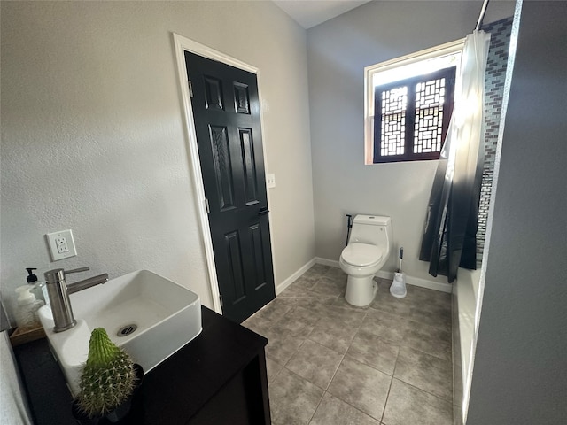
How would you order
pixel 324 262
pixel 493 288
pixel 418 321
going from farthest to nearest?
pixel 324 262 > pixel 418 321 > pixel 493 288

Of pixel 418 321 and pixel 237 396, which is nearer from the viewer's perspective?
pixel 237 396

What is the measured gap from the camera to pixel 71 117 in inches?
39.6

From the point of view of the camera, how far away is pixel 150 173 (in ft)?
4.23

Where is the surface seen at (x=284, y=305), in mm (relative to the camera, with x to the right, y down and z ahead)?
(12, 871, 2113)

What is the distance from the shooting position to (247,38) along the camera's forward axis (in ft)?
5.81

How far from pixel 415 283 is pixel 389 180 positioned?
1077mm

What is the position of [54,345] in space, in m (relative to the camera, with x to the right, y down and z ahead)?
(-0.62, 0.36, 0.61)

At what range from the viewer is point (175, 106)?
138 cm

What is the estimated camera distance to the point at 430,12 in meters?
1.80

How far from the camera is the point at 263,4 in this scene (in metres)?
1.87

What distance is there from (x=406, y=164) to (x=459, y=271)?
104 centimetres

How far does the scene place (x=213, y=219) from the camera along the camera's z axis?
1646 mm

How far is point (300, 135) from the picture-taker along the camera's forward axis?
7.98ft

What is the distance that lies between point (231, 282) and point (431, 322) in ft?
5.23

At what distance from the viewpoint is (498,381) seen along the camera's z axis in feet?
2.48

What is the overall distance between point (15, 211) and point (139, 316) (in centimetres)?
64

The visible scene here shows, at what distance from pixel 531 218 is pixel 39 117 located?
1.76m

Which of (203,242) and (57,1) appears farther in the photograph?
(203,242)

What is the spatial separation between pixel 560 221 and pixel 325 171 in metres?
2.06

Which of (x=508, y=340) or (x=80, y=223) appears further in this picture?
(x=80, y=223)

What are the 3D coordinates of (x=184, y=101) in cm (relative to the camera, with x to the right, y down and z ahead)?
(-61, -69, 140)

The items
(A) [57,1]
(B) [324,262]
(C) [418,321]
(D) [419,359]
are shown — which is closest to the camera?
(A) [57,1]
